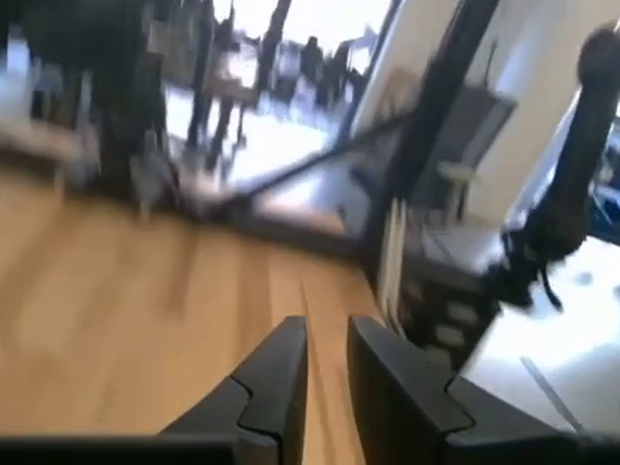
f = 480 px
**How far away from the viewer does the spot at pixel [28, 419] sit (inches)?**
11.7

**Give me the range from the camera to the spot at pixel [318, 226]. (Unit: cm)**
72.5

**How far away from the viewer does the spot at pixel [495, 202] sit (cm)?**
462.6

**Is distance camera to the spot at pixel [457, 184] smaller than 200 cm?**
no

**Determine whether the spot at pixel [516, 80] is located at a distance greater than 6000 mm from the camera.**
no

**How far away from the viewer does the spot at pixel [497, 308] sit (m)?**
0.742

